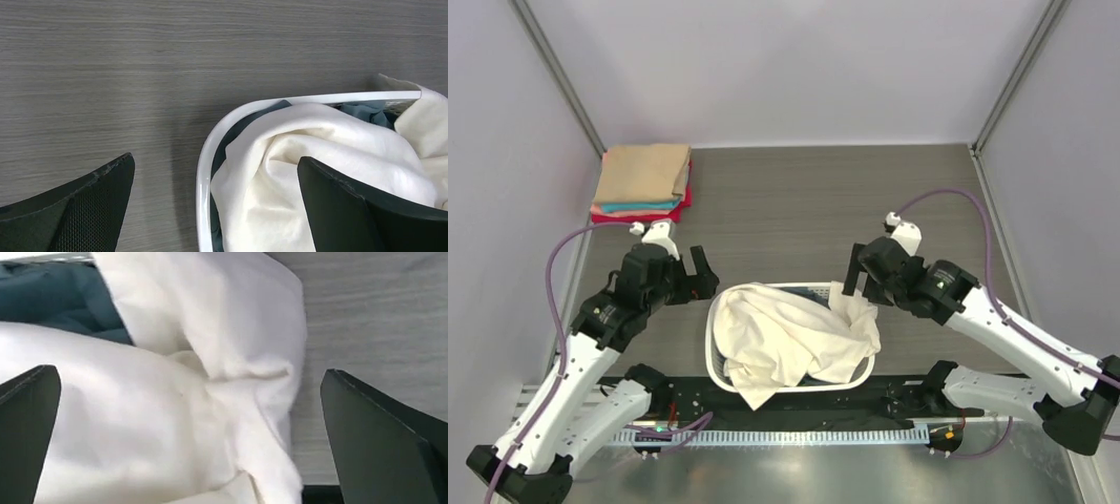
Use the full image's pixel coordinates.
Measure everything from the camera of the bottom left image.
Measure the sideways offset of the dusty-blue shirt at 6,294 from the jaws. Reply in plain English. Seen from the wrist camera, the dusty-blue shirt at 6,294 is offset from the fingertips by 10.5 centimetres left.
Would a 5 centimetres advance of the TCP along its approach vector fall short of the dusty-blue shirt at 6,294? yes
